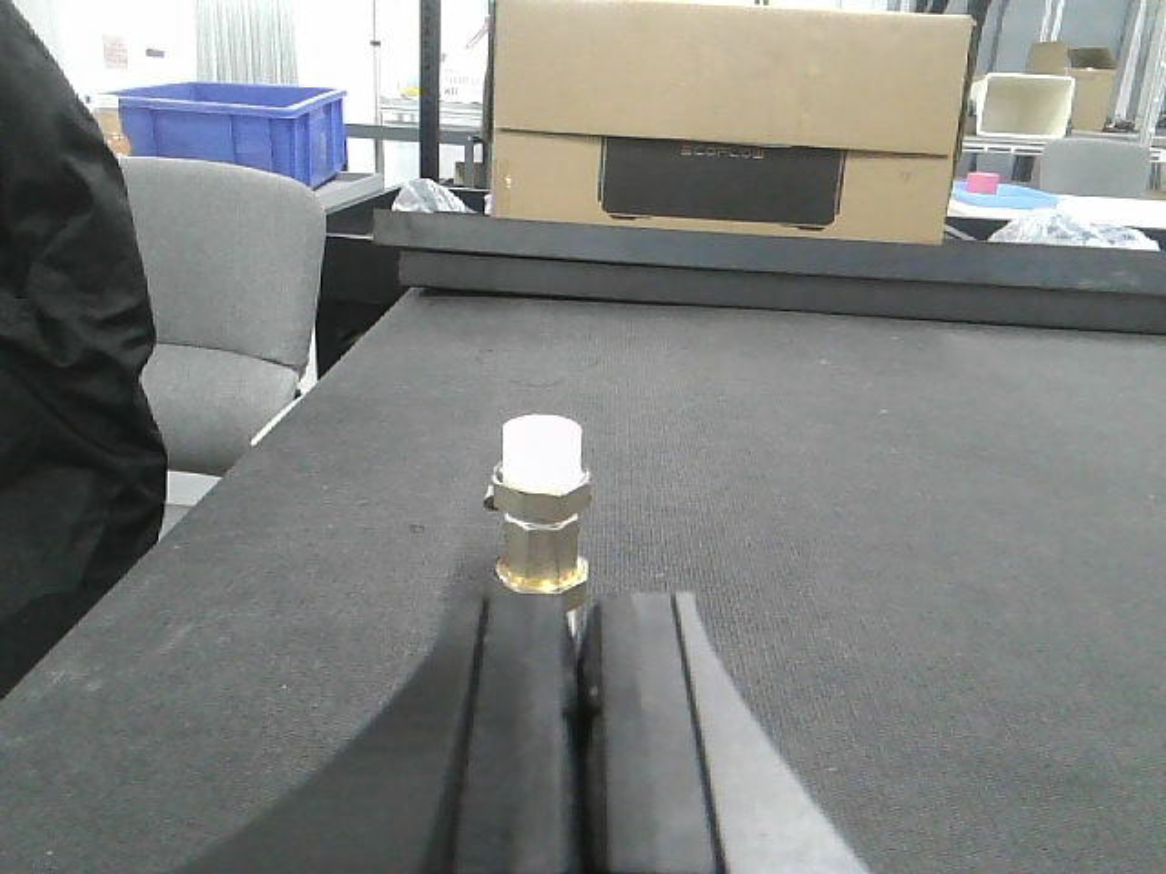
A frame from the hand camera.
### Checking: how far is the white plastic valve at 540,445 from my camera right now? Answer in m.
~0.363m.

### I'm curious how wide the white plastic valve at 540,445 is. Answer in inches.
~1.3in.

